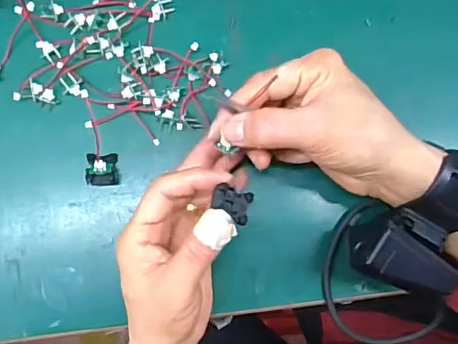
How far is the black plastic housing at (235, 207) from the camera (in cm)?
30.0
